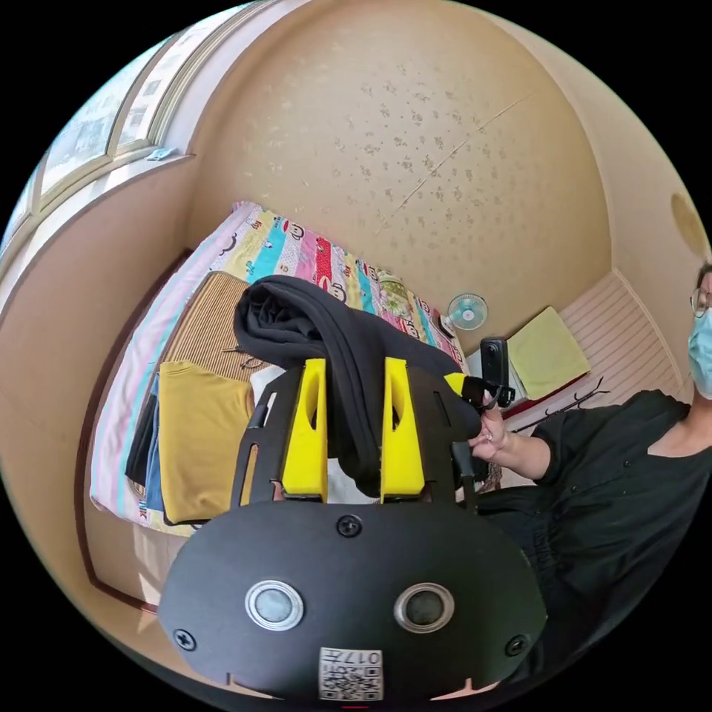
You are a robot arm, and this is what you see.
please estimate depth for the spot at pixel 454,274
About 161 cm
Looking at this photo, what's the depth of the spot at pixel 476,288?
About 173 cm
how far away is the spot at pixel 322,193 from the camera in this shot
About 109 cm
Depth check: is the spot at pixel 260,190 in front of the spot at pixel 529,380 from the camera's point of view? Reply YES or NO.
YES
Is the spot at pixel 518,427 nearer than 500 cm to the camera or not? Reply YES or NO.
YES
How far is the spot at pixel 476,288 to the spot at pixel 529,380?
About 129 cm
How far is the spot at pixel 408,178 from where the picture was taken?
About 101 cm
